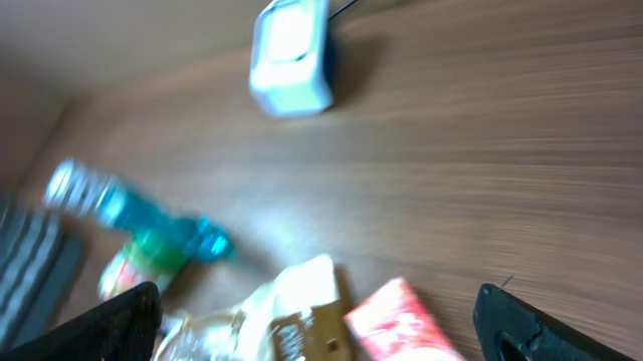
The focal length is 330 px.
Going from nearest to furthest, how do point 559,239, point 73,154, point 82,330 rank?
point 82,330 < point 559,239 < point 73,154

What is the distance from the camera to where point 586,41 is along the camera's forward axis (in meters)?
0.290

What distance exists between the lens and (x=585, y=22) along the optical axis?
0.299m

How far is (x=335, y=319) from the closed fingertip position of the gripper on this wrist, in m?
0.185

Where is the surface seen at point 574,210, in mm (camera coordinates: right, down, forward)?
(189, 22, 238)

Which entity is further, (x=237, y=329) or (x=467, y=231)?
(x=237, y=329)

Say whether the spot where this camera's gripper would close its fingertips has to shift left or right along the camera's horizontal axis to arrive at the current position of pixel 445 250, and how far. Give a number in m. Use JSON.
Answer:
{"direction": "right", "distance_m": 0.105}

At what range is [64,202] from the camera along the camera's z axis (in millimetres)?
262

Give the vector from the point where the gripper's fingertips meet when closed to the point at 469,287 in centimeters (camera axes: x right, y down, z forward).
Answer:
(11.6, 4.7, 15.3)

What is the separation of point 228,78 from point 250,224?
28.6 centimetres

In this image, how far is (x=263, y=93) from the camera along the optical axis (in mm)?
409

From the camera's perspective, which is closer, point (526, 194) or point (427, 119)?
point (526, 194)

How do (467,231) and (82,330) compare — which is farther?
(467,231)

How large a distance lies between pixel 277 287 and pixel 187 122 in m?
0.360

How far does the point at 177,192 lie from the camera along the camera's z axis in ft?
1.545

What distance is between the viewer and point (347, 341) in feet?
0.825

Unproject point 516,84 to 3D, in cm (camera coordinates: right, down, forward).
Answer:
(18.6, -8.9, 30.3)

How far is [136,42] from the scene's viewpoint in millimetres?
634

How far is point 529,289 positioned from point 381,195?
14.0 cm

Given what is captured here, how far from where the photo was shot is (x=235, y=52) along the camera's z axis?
572 mm

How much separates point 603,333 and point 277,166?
32.1 centimetres

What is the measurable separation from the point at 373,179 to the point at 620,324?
0.671 feet

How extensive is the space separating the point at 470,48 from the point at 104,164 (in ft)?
2.088

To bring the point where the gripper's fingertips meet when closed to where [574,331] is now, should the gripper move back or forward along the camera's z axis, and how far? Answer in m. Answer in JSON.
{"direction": "back", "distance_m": 0.028}

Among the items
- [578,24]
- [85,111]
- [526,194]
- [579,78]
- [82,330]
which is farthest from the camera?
[85,111]

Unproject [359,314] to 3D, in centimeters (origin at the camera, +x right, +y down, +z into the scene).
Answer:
(3.1, 10.2, 24.6)

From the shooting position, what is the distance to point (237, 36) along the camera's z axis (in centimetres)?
55.7
